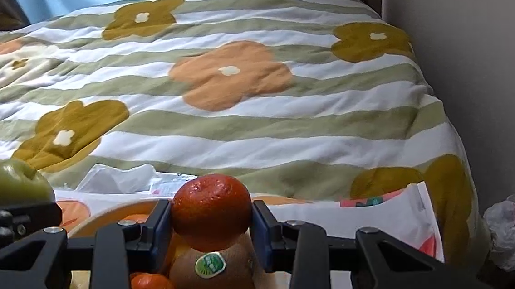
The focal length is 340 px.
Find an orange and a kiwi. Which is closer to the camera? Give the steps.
Orange: at (212, 208), depth ≈ 12.7 cm
Kiwi: at (232, 281), depth ≈ 22.0 cm
Depths: 12.7 < 22.0
Answer: orange
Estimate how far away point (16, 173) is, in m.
0.185
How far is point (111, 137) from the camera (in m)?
0.670
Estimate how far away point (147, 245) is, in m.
0.099
